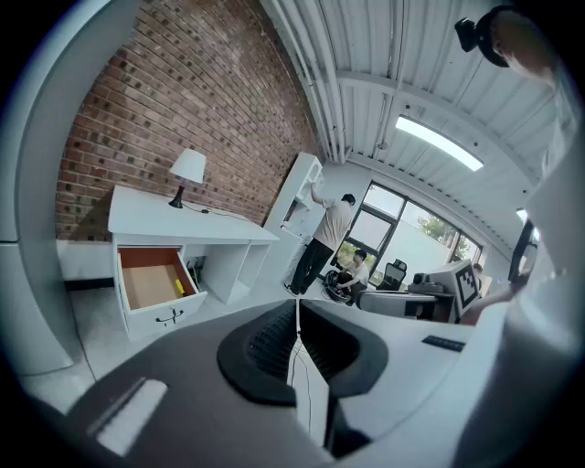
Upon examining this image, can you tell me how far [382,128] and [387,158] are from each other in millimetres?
914

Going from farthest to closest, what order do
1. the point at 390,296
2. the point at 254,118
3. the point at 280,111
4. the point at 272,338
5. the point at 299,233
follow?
the point at 299,233
the point at 280,111
the point at 254,118
the point at 390,296
the point at 272,338

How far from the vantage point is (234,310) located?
1.13m

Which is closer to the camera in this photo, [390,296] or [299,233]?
[390,296]

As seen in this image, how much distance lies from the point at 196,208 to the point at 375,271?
140.39 inches

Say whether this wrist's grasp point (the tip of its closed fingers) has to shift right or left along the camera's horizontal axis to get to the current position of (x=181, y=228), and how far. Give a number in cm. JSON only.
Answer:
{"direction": "left", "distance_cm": 52.9}

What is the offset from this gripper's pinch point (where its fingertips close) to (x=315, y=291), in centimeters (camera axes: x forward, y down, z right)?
(229.4, 101.2, 38.2)

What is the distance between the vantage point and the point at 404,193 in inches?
107.97

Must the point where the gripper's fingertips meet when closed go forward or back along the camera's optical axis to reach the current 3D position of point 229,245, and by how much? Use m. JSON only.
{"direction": "forward", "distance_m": 1.023}

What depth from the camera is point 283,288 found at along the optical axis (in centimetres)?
199.4

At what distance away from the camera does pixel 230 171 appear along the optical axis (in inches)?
47.52

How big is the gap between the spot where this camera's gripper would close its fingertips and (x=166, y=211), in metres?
0.88

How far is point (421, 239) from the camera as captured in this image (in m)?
2.66

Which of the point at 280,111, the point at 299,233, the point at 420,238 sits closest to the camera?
the point at 280,111

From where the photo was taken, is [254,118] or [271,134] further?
[271,134]

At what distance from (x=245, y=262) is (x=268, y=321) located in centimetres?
146.6

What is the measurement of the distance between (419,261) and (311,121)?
3800 mm

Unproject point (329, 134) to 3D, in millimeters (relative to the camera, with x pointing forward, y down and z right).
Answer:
(2195, -1811, 644)

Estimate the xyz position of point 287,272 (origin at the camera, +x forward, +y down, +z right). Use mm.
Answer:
(2086, 617, -108)

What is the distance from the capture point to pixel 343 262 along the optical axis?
3.13 metres

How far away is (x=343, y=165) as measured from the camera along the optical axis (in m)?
2.96

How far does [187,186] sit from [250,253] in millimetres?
854

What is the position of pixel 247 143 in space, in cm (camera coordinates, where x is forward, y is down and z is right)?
(118.4, -88.8, -46.5)

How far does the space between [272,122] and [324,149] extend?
176.5 cm

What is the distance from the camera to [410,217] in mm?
2760

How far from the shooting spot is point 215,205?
4.060 feet

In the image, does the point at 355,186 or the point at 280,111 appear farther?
the point at 355,186
